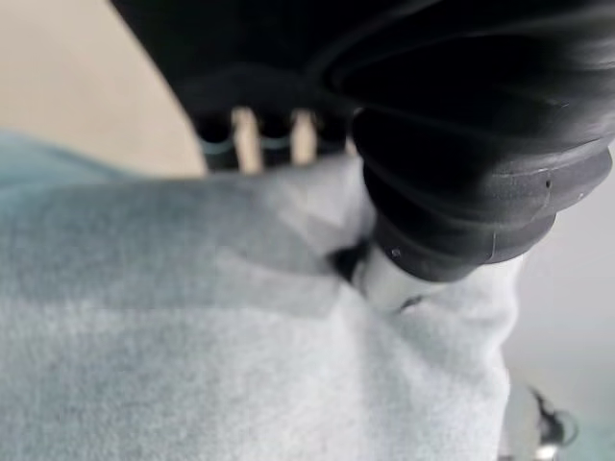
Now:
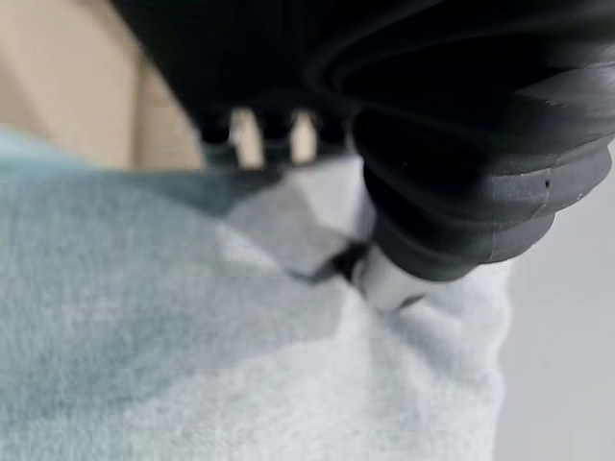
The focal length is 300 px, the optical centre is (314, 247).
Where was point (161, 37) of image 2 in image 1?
on the gripper
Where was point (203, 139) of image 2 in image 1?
on the gripper
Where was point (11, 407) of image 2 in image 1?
moved
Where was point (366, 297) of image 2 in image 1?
moved
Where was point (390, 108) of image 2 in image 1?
on the gripper
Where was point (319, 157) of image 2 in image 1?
moved
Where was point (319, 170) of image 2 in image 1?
moved
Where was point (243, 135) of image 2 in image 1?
moved
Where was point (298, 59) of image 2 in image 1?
on the gripper
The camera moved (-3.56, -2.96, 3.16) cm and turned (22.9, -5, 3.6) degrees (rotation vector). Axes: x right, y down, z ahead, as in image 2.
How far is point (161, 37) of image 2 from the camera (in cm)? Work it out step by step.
Match in image 1: it moves with the camera, so can't triangulate
Estimated depth ≈ 7.1 cm
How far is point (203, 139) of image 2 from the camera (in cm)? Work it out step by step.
Match in image 1: it moves with the camera, so can't triangulate
Estimated depth ≈ 10.1 cm
